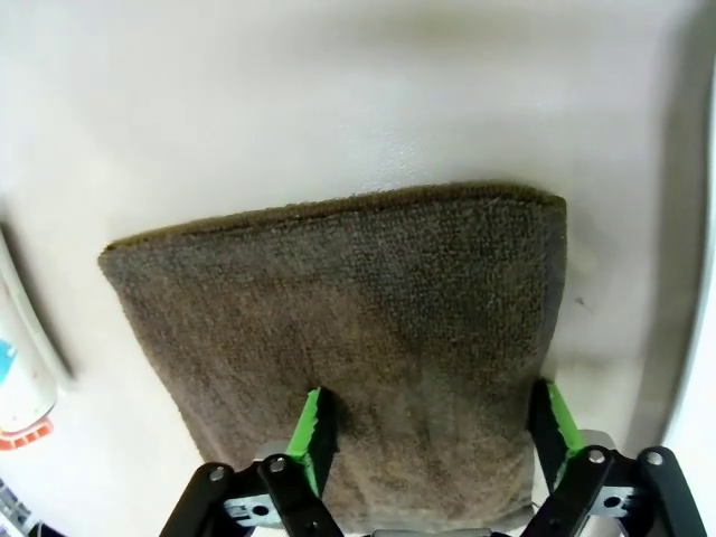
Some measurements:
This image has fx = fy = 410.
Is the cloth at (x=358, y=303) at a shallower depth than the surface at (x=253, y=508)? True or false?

false

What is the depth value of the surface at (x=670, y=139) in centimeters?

8.8

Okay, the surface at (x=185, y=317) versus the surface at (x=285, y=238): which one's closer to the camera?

surface at (x=285, y=238)

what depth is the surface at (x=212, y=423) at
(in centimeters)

16.6

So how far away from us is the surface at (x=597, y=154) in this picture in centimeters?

9.7

